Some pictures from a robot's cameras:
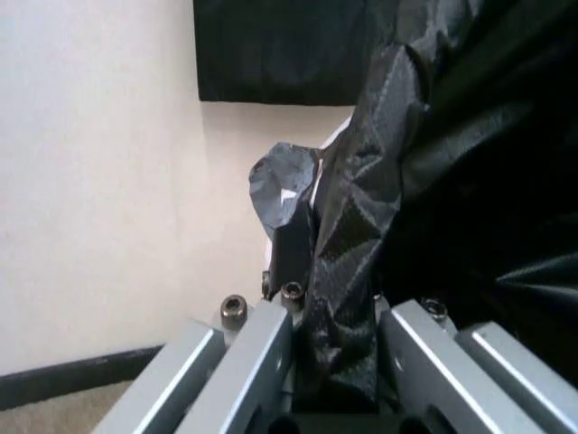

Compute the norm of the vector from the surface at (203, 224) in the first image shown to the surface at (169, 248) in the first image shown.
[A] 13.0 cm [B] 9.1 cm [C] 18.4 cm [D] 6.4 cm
D
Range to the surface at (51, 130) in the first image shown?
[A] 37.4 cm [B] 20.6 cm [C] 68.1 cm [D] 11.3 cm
A
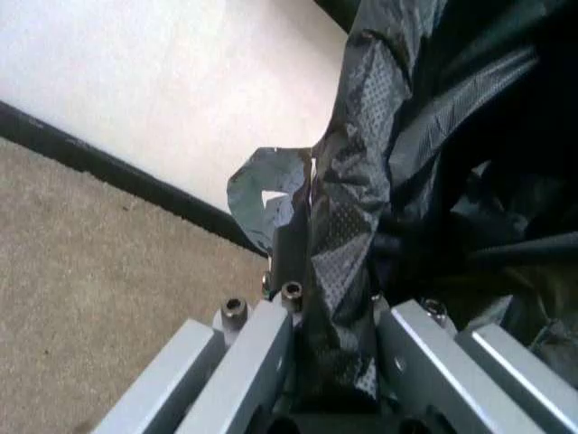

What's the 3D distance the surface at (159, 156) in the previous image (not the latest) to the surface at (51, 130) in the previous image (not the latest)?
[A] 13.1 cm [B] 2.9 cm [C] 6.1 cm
A
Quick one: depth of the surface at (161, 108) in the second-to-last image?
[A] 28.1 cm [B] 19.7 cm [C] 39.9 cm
C
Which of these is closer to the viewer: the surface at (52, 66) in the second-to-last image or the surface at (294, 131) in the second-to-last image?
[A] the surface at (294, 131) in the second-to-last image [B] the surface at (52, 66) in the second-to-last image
B
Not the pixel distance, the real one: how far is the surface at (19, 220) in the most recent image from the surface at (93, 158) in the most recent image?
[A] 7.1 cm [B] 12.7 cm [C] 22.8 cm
B
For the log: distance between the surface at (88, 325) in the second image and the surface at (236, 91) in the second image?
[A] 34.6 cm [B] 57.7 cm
A
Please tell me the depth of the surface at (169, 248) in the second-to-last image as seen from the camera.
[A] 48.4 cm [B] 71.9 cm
A
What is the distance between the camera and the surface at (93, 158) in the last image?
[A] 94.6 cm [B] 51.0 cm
B
